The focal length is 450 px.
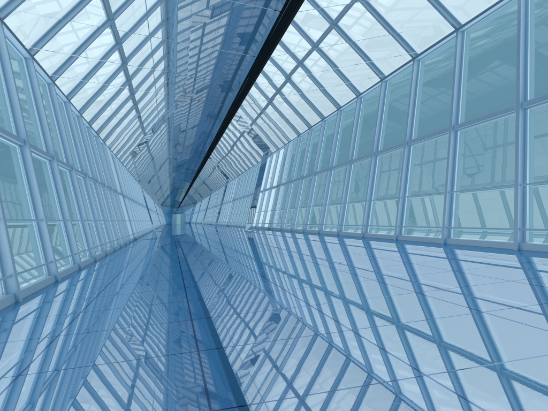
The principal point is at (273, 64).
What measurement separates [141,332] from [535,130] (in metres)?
49.1

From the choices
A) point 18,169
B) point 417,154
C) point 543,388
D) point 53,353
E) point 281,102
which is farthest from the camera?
point 417,154

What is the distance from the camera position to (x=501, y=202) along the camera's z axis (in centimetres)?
3982

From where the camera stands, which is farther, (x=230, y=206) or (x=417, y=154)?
(x=230, y=206)

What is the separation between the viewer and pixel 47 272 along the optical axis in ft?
23.4

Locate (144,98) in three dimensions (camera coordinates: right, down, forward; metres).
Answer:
(-3.53, 0.93, 12.38)

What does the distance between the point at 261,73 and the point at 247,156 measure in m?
18.1

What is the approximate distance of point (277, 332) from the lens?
3117 millimetres

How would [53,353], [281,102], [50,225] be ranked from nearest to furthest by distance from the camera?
1. [53,353]
2. [281,102]
3. [50,225]

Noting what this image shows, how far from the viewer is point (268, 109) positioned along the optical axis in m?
13.8

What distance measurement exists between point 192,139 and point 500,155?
113 ft

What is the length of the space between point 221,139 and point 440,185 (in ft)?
85.2

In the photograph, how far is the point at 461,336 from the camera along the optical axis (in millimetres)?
2701

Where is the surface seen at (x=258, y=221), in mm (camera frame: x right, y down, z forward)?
(-834, 8292, 23934)

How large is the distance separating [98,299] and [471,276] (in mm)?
4083

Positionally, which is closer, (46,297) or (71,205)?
(46,297)

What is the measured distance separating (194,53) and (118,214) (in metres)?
12.7

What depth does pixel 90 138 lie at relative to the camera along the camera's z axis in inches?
684

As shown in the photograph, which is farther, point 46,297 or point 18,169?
point 18,169

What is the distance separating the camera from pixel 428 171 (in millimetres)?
36745

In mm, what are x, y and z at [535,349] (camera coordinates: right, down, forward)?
(1375, 1502, 2384)

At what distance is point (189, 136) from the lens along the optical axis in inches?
671

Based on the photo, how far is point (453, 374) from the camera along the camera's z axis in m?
2.13
